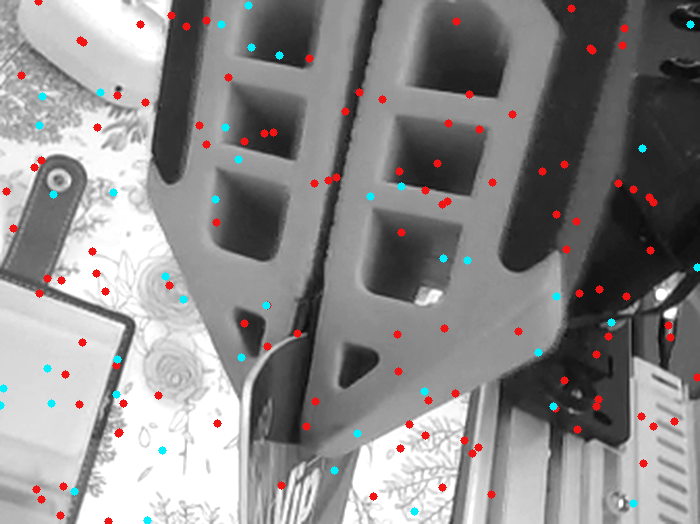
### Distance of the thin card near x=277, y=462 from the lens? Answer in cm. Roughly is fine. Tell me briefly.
That's 10 cm.

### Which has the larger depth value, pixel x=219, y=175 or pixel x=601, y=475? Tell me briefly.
The more distant is pixel x=601, y=475.

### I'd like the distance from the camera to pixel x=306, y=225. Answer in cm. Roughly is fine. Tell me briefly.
Pixel x=306, y=225 sits about 10 cm away.

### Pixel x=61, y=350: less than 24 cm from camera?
no

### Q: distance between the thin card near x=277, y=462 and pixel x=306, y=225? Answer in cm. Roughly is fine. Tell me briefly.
The distance is about 3 cm.

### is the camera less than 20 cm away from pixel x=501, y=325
yes

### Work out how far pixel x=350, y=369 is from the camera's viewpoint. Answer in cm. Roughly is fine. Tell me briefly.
It's 10 cm away.

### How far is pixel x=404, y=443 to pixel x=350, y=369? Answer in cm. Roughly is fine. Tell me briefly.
Estimated: 28 cm.

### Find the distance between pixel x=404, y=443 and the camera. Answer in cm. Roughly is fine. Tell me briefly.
It's 37 cm away.

